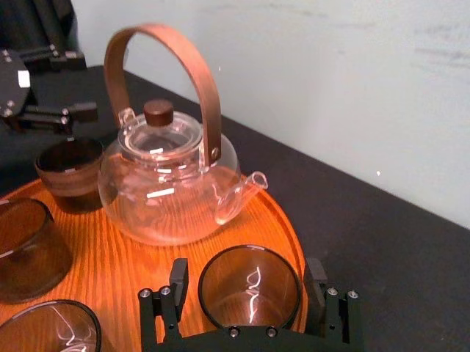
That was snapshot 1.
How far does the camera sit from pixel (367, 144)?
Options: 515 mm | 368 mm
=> 368 mm
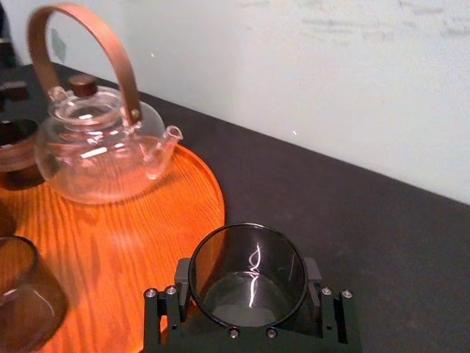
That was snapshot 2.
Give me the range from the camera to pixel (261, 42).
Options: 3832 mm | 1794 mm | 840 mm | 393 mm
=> 393 mm
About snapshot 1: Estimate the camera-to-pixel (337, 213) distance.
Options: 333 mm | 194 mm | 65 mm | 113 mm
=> 333 mm
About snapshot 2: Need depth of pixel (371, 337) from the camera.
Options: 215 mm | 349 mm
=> 215 mm
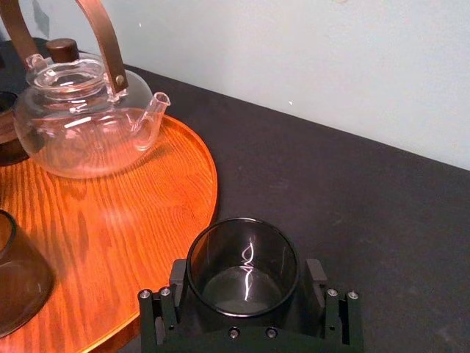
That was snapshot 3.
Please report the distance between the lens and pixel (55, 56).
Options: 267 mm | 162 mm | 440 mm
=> 267 mm
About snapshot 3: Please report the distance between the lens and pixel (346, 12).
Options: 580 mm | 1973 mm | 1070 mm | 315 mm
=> 315 mm
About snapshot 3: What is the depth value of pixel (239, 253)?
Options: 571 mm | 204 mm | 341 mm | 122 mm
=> 204 mm
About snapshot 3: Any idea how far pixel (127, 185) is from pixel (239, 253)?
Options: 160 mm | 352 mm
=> 160 mm
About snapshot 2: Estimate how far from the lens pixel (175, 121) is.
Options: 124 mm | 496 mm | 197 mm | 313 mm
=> 496 mm
